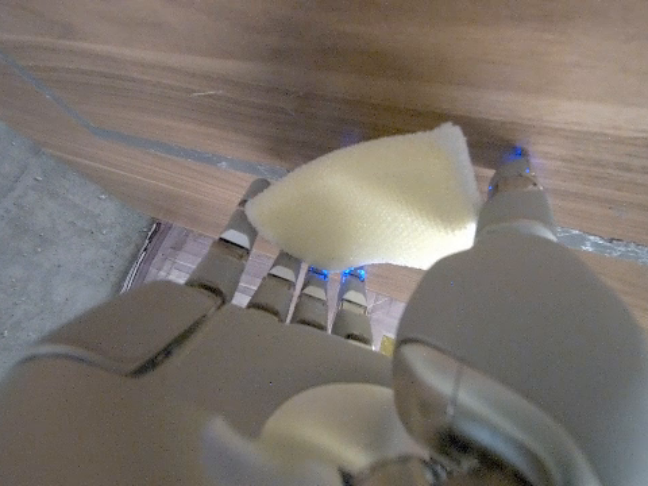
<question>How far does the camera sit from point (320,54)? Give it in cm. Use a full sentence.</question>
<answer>The camera is separated from point (320,54) by 12.4 centimeters.</answer>
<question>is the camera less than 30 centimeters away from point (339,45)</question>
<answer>Yep.</answer>
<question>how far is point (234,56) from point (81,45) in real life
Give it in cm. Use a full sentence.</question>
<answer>The distance separating point (81,45) and point (234,56) is roughly 11.2 centimeters.</answer>
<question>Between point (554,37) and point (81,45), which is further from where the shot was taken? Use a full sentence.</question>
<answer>As for point (81,45) and point (554,37), the farther away is point (81,45).</answer>
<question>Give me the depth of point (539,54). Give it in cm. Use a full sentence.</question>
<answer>The camera is separated from point (539,54) by 9.0 centimeters.</answer>
